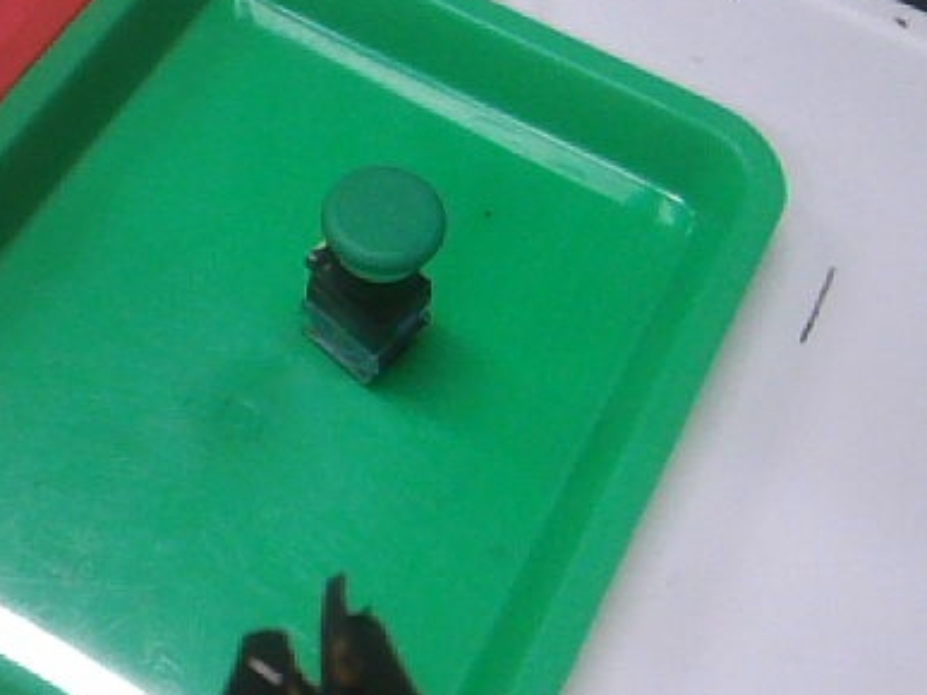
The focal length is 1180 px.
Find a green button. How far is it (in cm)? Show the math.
Location: (384, 219)
Edges: (324, 224), (444, 224)
Span in pixels = 444 - 324 = 120 px
True span ≈ 3.6 cm
Depth = focal length * true span / span in pixels = 1180 * 3.6 / 120 = 35.4 cm
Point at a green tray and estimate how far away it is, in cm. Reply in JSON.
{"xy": [53, 454], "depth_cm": 39.1}
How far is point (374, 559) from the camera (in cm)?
38.4
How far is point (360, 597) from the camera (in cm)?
37.8
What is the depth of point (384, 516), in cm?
39.1
